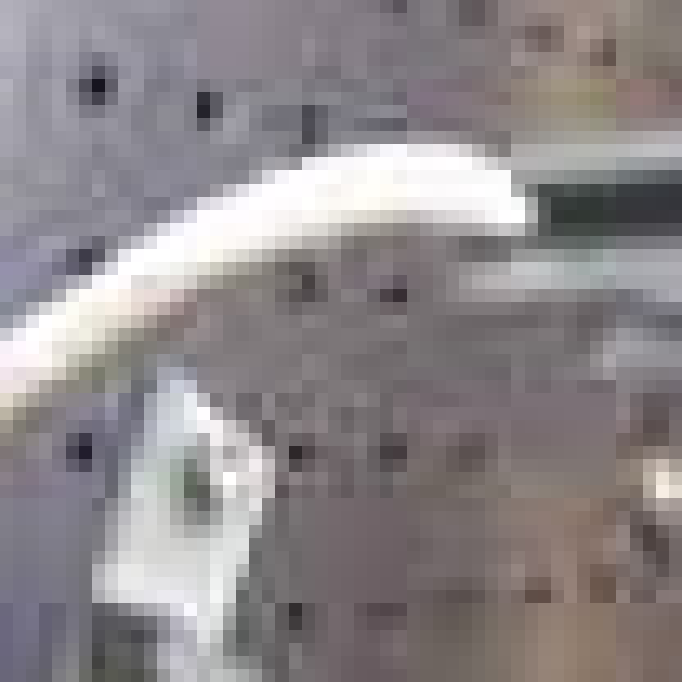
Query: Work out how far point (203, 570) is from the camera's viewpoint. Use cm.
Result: 26.1 centimeters
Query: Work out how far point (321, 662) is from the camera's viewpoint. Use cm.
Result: 28.5 centimeters
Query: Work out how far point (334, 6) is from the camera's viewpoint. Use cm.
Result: 28.7 centimeters
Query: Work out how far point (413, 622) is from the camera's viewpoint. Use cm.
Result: 30.3 centimeters
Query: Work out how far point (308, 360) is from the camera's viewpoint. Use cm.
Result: 28.2 centimeters
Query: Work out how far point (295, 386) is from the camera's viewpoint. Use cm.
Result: 28.0 centimeters
